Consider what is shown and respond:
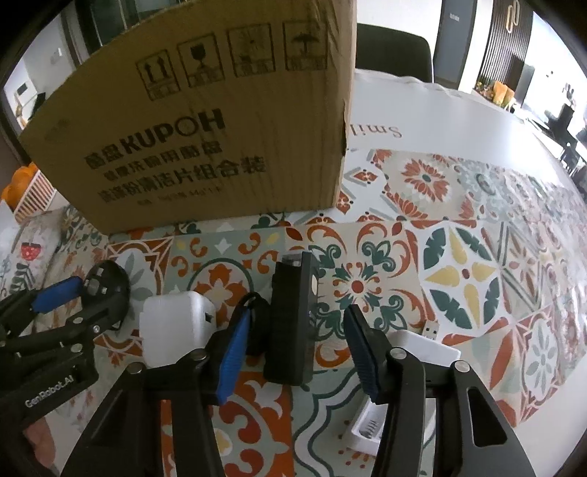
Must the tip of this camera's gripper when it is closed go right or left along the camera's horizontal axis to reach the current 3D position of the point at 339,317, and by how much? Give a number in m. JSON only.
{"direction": "right", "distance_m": 0.025}

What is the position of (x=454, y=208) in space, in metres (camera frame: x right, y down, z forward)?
(0.143, -0.040, 0.168)

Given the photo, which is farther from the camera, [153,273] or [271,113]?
[153,273]

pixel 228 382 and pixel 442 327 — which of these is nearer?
pixel 228 382

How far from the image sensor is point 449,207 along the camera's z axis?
0.553ft

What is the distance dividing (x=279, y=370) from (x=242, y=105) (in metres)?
0.125

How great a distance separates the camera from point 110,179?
111mm

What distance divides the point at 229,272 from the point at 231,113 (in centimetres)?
10.1

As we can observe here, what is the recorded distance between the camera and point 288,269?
4.69 inches

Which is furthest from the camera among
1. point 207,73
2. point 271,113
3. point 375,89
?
point 375,89

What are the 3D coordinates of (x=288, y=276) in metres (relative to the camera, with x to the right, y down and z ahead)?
(-0.005, 0.012, 0.117)

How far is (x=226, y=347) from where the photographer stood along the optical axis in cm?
8.2

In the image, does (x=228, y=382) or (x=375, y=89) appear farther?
(x=375, y=89)

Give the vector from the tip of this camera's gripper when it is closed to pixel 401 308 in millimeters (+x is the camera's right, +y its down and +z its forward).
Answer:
(67, -1, 3)

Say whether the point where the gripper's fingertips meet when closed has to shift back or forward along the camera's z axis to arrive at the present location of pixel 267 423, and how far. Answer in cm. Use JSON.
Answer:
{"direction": "back", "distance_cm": 2.5}

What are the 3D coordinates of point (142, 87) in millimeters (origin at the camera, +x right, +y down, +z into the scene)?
(-71, -76, 64)

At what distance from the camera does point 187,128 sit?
0.092 metres

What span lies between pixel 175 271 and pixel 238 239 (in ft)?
0.181

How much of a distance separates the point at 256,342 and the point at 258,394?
0.036 m

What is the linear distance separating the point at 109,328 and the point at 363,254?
0.651 feet

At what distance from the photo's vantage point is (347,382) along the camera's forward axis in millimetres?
114

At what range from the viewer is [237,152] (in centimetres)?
11.2

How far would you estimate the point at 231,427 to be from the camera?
102 millimetres

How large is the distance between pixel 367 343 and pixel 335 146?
0.321ft

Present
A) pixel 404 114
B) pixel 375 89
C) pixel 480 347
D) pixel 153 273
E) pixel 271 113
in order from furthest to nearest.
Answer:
pixel 375 89 → pixel 404 114 → pixel 153 273 → pixel 480 347 → pixel 271 113

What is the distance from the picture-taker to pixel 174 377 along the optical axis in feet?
0.205

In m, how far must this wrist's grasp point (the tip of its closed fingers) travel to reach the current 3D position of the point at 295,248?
0.048
